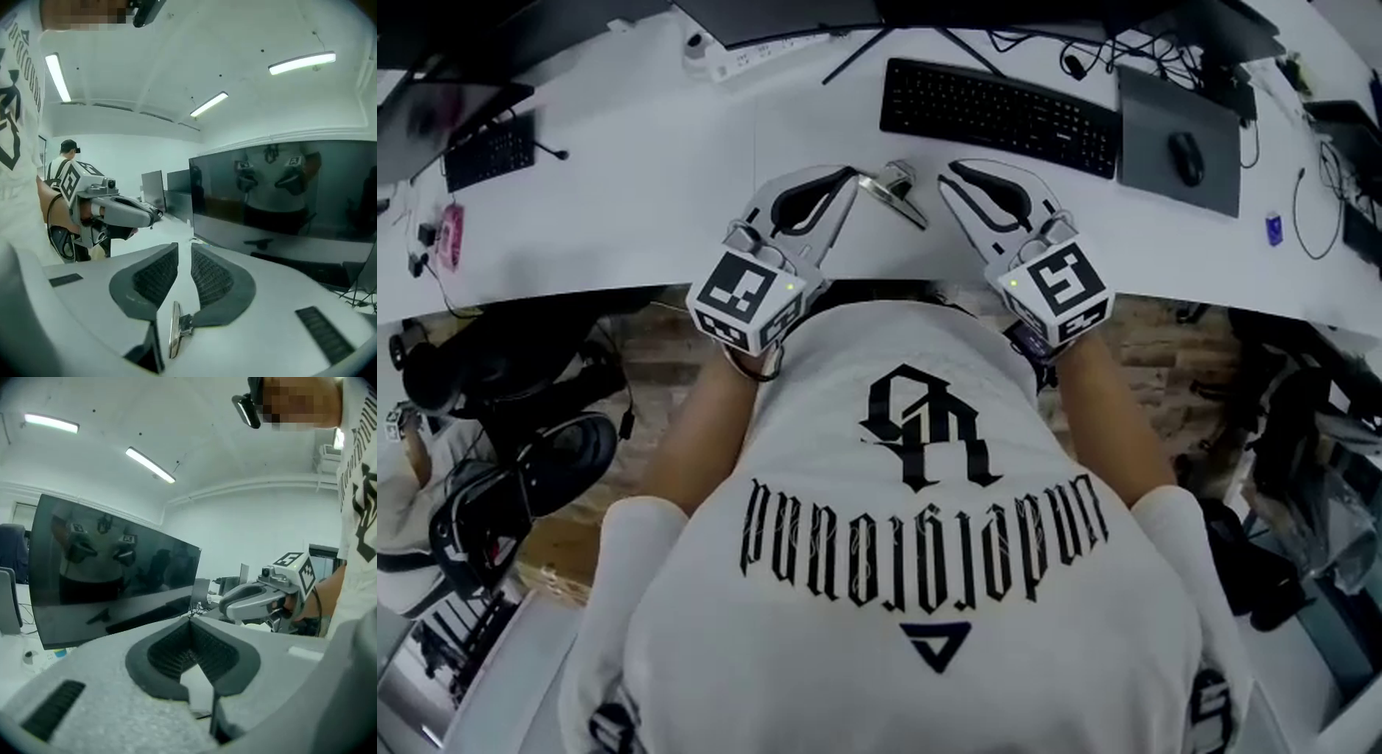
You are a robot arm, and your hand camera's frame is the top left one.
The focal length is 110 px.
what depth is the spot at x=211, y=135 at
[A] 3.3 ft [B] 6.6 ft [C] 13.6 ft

C

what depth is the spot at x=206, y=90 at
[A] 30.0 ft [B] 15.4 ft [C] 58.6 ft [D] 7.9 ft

D

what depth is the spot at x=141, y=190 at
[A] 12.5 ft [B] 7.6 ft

B

